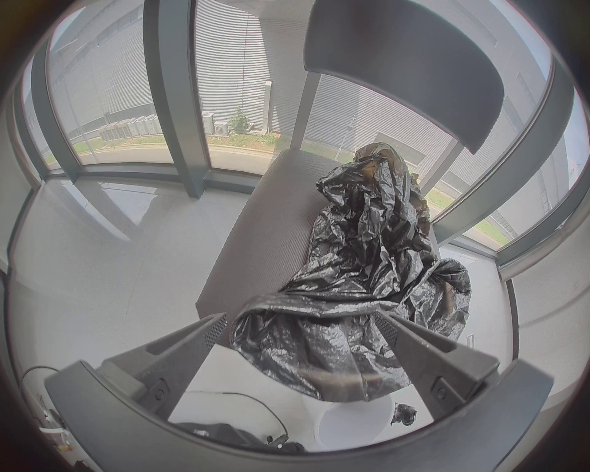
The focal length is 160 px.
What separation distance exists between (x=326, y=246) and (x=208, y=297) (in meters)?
0.143

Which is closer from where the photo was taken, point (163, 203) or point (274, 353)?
point (274, 353)

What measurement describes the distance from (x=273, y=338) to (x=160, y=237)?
2.421ft

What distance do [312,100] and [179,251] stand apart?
0.691 metres

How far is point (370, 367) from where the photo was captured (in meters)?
0.126

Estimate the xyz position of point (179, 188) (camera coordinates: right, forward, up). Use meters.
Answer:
(-0.606, 0.713, 0.254)

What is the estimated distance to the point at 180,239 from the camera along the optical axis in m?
0.599

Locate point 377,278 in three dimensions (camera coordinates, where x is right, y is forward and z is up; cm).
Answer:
(8.5, 14.8, -4.3)

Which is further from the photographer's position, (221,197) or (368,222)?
(221,197)

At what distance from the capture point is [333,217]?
7.49 inches

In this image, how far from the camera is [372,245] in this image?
0.159 metres

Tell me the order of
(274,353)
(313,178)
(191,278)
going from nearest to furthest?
(274,353) → (313,178) → (191,278)

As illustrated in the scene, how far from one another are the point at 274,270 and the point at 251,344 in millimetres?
80

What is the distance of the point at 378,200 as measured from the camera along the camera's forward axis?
15.7 centimetres

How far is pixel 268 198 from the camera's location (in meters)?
0.228

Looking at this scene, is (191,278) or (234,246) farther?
(191,278)

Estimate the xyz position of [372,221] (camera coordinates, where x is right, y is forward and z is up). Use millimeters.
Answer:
(80, 153, 15)

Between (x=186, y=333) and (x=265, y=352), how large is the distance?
8.3cm

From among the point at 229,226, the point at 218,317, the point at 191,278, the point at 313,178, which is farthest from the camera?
the point at 229,226

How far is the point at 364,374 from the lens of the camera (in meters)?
0.121

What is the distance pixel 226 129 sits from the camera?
55.2 centimetres

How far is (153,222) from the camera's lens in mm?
600
